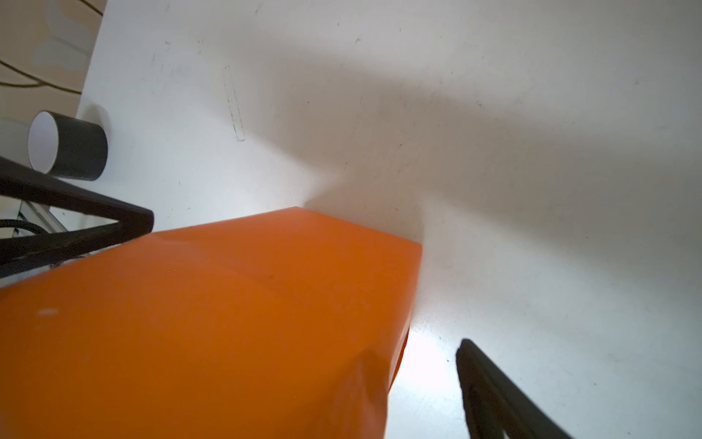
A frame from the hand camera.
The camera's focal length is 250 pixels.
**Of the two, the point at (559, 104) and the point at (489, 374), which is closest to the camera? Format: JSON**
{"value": "point at (489, 374)"}

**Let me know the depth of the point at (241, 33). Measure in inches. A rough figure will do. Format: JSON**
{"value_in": 11}

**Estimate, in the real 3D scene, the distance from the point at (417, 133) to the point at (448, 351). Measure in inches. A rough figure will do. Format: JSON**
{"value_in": 7}

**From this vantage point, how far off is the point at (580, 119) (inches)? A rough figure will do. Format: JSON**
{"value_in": 7}

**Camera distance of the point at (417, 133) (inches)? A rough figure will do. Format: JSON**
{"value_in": 9}

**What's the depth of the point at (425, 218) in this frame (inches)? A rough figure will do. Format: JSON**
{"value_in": 8}

